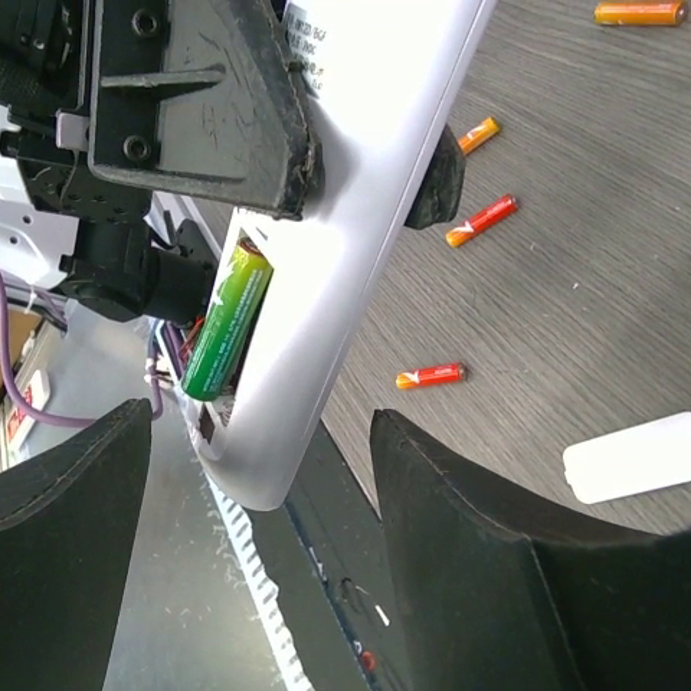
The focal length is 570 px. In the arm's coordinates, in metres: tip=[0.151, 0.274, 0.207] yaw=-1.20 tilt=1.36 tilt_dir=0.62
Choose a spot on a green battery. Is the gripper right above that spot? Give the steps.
Green battery: pixel (228, 320)
Spot straight below the gripper: (259, 413)
Error right in the picture ≈ 0.016 m, after correcting for the viewing angle (in raw pixels, the point is left of the landing spot)
Error up in the picture ≈ 0.014 m
Picture right, in the arm's axes = (cos(yaw), sin(yaw)) = (cos(-1.20), sin(-1.20)) = (0.362, -0.932)
Picture up, in the arm's axes = (-sin(yaw), cos(yaw)) = (0.932, 0.362)
Move = error right * picture right + error up * picture up = 0.016 * (0.362, -0.932) + 0.014 * (0.932, 0.362) = (0.019, -0.010) m
New position = tip + move = (0.151, 0.274) + (0.019, -0.010) = (0.170, 0.264) m
Distance to move = sqrt(0.019^2 + (-0.010)^2) = 0.021 m
Lined up (within 0.02 m)? 0.021 >= 0.02, so no
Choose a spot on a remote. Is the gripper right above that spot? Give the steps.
Remote: pixel (375, 216)
Spot straight below the gripper: (259, 413)
Error right in the picture ≈ 0.060 m
Error up in the picture ≈ 0.021 m
Picture right, in the arm's axes = (cos(yaw), sin(yaw)) = (cos(-1.20), sin(-1.20)) = (0.362, -0.932)
Picture up, in the arm's axes = (-sin(yaw), cos(yaw)) = (0.932, 0.362)
Move = error right * picture right + error up * picture up = 0.060 * (0.362, -0.932) + 0.021 * (0.932, 0.362) = (0.041, -0.048) m
New position = tip + move = (0.151, 0.274) + (0.041, -0.048) = (0.192, 0.226) m
Distance to move = sqrt(0.041^2 + (-0.048)^2) = 0.063 m
Lined up (within 0.02 m)? 0.063 >= 0.02, so no
